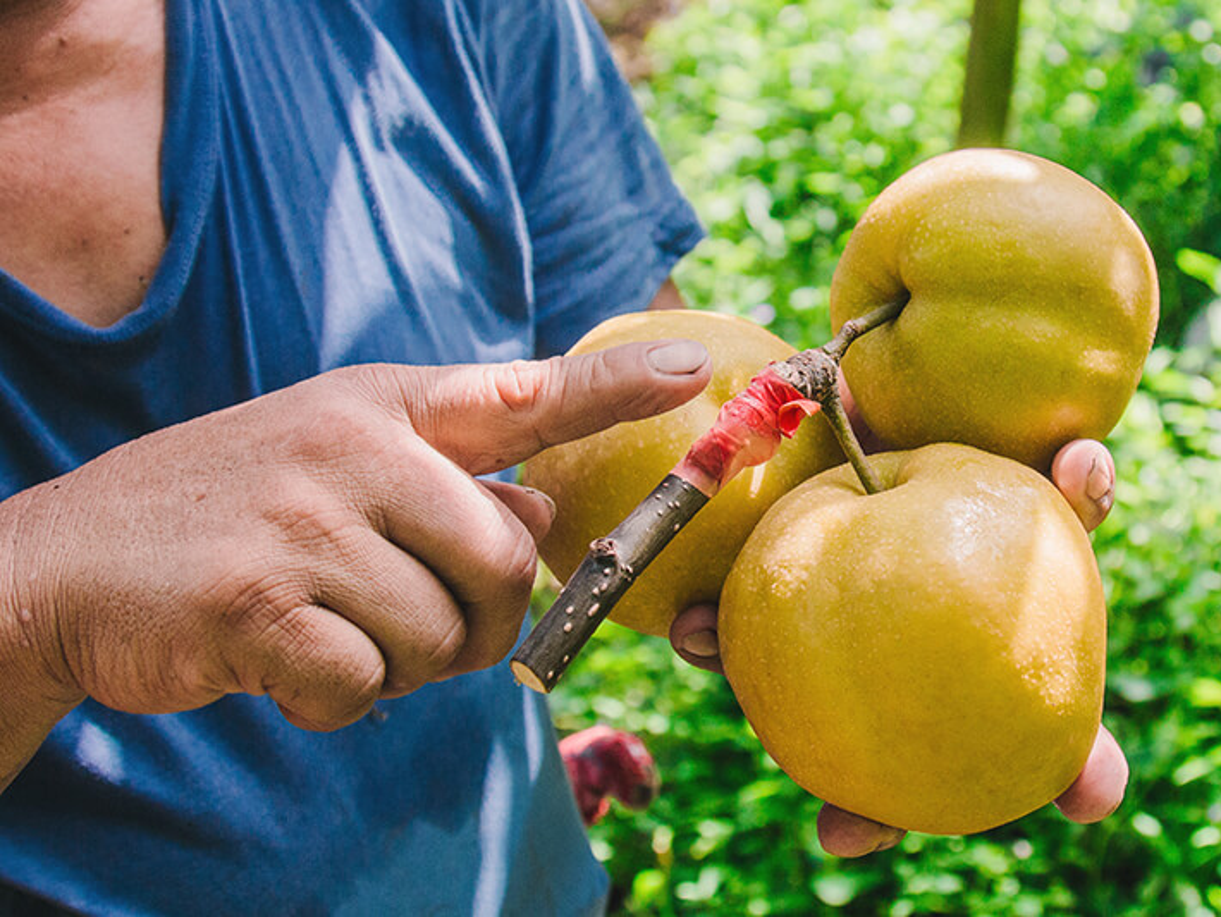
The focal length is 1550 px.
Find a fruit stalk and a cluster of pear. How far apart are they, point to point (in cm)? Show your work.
Fruit stalk: at (693, 489), depth ≈ 35.4 cm
Cluster of pear: at (960, 522), depth ≈ 38.4 cm
Offset across the image ≈ 6.7 cm
Depth offset = 38.4 - 35.4 = 3.0 cm
Straight-line distance = sqrt(offset across the image^2 + depth offset^2) = sqrt(6.7^2 + 3.0^2) = 7.3 cm
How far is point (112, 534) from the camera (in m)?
0.335
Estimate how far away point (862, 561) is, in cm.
38.4
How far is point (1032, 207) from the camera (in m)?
0.428
